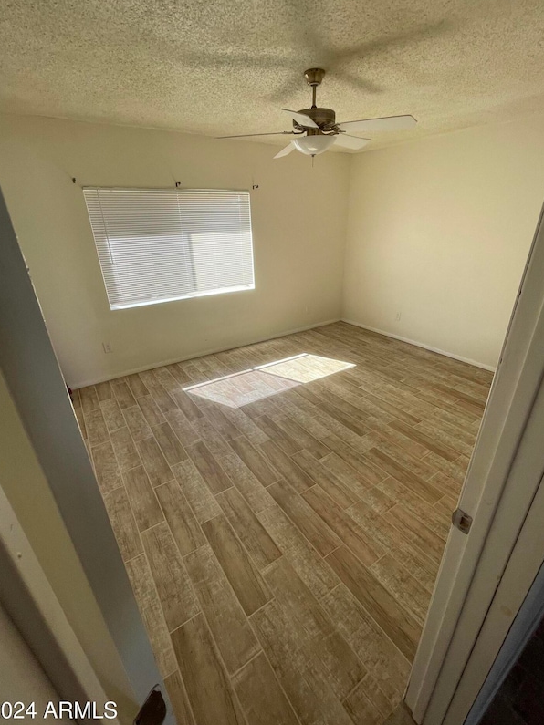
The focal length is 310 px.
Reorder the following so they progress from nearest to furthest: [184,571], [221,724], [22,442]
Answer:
[22,442] < [221,724] < [184,571]

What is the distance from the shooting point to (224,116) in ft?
8.13

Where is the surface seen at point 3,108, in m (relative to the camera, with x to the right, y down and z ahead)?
(-1.95, -1.85, 2.23)

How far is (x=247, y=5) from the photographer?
120 cm

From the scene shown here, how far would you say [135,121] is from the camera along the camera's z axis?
2.59 m

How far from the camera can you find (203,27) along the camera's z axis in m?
1.33

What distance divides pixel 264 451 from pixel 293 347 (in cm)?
199

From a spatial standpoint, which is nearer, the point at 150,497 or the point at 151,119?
the point at 150,497

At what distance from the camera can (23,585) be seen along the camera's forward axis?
0.99 ft

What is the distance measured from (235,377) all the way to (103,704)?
9.72 ft

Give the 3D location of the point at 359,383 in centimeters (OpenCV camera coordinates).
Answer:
(91, 22, 317)

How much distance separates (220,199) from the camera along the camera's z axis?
3.36 meters

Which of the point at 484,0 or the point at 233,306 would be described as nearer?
the point at 484,0

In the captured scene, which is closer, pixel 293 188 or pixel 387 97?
pixel 387 97

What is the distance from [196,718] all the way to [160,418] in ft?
6.33

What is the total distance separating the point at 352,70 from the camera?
5.76ft

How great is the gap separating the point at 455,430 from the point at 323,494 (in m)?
1.30

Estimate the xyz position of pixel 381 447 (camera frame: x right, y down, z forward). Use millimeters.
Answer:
(825, 636, 2291)

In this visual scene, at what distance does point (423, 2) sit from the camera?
1.20 m

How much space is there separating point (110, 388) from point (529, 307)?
347 cm

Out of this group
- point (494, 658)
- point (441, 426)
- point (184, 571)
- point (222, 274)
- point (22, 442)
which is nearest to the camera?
point (22, 442)

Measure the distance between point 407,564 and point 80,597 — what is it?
1582 millimetres

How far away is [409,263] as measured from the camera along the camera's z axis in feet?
12.6
